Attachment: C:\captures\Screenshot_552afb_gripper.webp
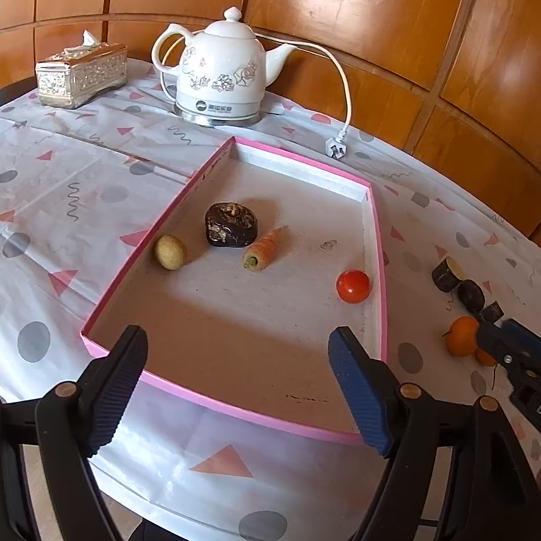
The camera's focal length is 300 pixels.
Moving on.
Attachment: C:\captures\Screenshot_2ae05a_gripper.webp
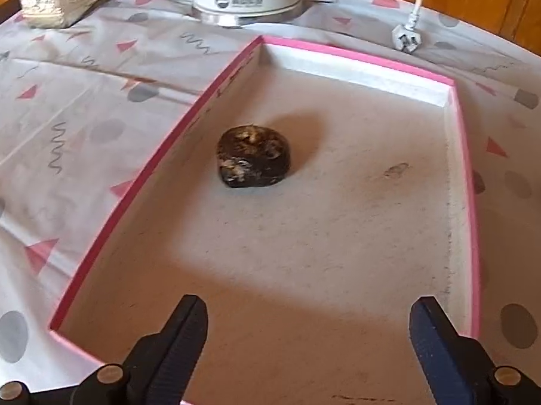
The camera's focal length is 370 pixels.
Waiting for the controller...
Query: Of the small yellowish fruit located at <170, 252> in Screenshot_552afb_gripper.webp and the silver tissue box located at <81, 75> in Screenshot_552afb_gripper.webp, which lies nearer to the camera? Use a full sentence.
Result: Of the silver tissue box located at <81, 75> in Screenshot_552afb_gripper.webp and the small yellowish fruit located at <170, 252> in Screenshot_552afb_gripper.webp, the one nearer the lens is the small yellowish fruit.
